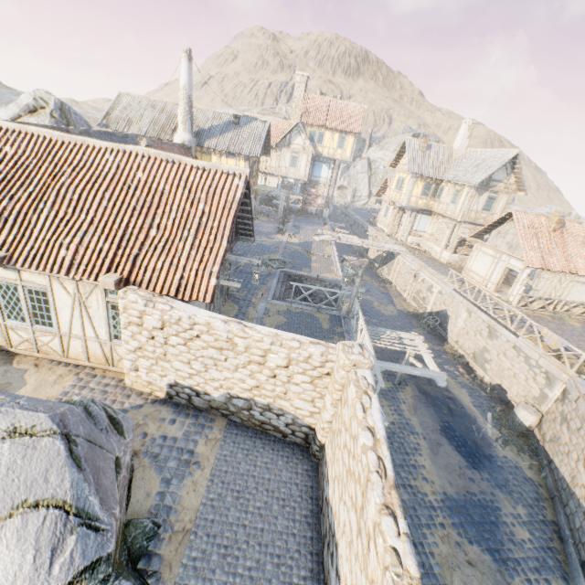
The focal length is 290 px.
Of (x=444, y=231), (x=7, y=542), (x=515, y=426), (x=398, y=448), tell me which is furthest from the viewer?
(x=444, y=231)

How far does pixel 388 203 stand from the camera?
34188mm

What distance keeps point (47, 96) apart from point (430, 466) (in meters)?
31.9

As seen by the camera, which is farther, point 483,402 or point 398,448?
point 483,402

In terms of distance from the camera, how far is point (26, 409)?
4.01 m

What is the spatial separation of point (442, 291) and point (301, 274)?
11332 mm

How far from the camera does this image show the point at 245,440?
7504 mm

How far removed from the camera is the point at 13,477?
11.3ft

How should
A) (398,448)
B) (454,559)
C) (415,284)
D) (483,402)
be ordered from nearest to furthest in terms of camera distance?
(454,559), (398,448), (483,402), (415,284)

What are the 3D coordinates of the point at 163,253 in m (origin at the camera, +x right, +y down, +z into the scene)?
(-3.48, -1.04, 7.87)

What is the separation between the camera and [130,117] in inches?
981

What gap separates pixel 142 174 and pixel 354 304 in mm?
9884

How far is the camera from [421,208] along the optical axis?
97.6 ft

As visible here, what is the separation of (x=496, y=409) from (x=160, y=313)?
16.8 meters

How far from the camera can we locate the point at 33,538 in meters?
3.15

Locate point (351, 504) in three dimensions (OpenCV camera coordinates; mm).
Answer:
(921, 3306, 4570)

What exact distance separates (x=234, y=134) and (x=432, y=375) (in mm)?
24024

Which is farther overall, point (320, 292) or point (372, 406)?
point (320, 292)

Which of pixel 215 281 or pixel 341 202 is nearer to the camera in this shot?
pixel 215 281

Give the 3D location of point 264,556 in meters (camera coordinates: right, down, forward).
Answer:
(-0.52, 4.91, 5.45)

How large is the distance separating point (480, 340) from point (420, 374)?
9.05 meters

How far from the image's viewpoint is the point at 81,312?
7953 mm

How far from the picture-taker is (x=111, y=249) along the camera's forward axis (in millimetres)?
7785
